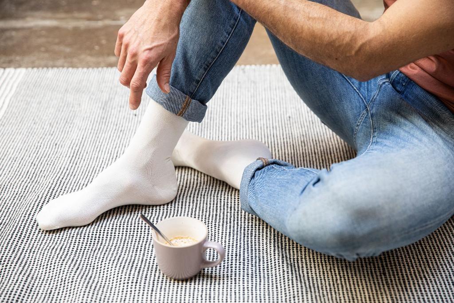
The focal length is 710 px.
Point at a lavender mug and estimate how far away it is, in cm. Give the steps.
Pixel: (186, 253)
Edges: (153, 230), (217, 265)
Apparent size = √((217 − 153)² + (265 − 230)²) = 73 px
Real size ≈ 12.1 cm
Distance = focal length × real size / apparent size = 710 × 12.1 / 73 = 117.7 cm
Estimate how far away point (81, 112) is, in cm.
177.7
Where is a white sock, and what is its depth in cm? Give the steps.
Pixel: (126, 175)
Edges: (41, 229), (186, 125)
Apparent size = √((186 − 41)² + (229 − 125)²) = 178 px
Real size ≈ 33.9 cm
Distance = focal length × real size / apparent size = 710 × 33.9 / 178 = 135.2 cm
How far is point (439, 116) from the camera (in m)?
1.216
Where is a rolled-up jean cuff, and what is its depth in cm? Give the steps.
Pixel: (177, 102)
Edges: (147, 87), (204, 116)
Apparent size = √((204 − 147)² + (116 − 87)²) = 64 px
Real size ≈ 11.9 cm
Distance = focal length × real size / apparent size = 710 × 11.9 / 64 = 132.0 cm
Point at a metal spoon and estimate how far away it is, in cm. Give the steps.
Pixel: (155, 228)
Edges: (140, 214), (173, 245)
Apparent size = √((173 − 140)² + (245 − 214)²) = 45 px
Real size ≈ 7.4 cm
Distance = focal length × real size / apparent size = 710 × 7.4 / 45 = 116.8 cm
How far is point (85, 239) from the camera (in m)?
1.322
